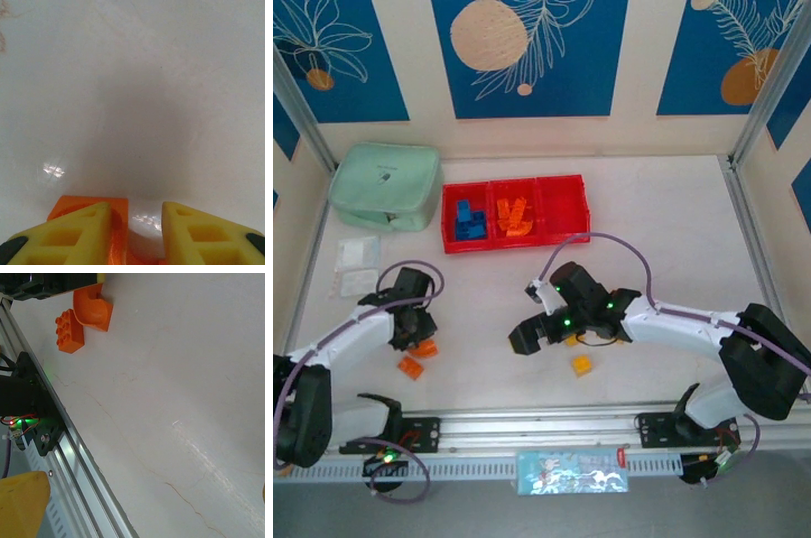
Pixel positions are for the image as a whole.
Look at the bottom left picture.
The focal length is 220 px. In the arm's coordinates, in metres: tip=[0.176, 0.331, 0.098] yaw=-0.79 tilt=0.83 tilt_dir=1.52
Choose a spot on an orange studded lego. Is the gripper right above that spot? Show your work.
Orange studded lego: pixel (69, 330)
Where the gripper would land: (225, 461)
Offset right in the image ≈ -0.190 m
Offset up in the image ≈ 0.149 m
Image right, in the arm's axes = (cos(yaw), sin(yaw)) = (cos(-0.79), sin(-0.79)) = (0.704, -0.710)
Image up, in the arm's axes = (-sin(yaw), cos(yaw)) = (0.710, 0.704)
Move = offset right × image right + offset up × image up = -0.190 × (0.704, -0.710) + 0.149 × (0.710, 0.704) = (-0.028, 0.240) m
New position = tip + move = (0.176, 0.331) + (-0.028, 0.240) = (0.148, 0.571) m
Distance to move = √((-0.028)² + 0.240²) = 0.242 m
Lined up (within 0.02 m)? 0.242 ≥ 0.02, so no
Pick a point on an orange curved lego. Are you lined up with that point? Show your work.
Orange curved lego: pixel (92, 307)
Where the gripper would land: (225, 461)
Offset right in the image ≈ -0.149 m
Offset up in the image ≈ 0.168 m
Image right, in the arm's axes = (cos(yaw), sin(yaw)) = (cos(-0.79), sin(-0.79)) = (0.704, -0.710)
Image up, in the arm's axes = (-sin(yaw), cos(yaw)) = (0.710, 0.704)
Move = offset right × image right + offset up × image up = -0.149 × (0.704, -0.710) + 0.168 × (0.710, 0.704) = (0.014, 0.224) m
New position = tip + move = (0.176, 0.331) + (0.014, 0.224) = (0.190, 0.555) m
Distance to move = √(0.014² + 0.224²) = 0.224 m
Lined up (within 0.02 m)? 0.224 ≥ 0.02, so no
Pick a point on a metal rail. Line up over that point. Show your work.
Metal rail: pixel (72, 456)
Where the gripper would land: (225, 461)
Offset right in the image ≈ -0.205 m
Offset up in the image ≈ -0.012 m, after correcting for the viewing angle (in raw pixels, the point is above the landing spot)
Image right, in the arm's axes = (cos(yaw), sin(yaw)) = (cos(-0.79), sin(-0.79)) = (0.704, -0.710)
Image up, in the arm's axes = (-sin(yaw), cos(yaw)) = (0.710, 0.704)
Move = offset right × image right + offset up × image up = -0.205 × (0.704, -0.710) + (-0.012) × (0.710, 0.704) = (-0.153, 0.137) m
New position = tip + move = (0.176, 0.331) + (-0.153, 0.137) = (0.023, 0.468) m
Distance to move = √((-0.153)² + 0.137²) = 0.205 m
Lined up already (within 0.02 m)? 0.205 ≥ 0.02, so no
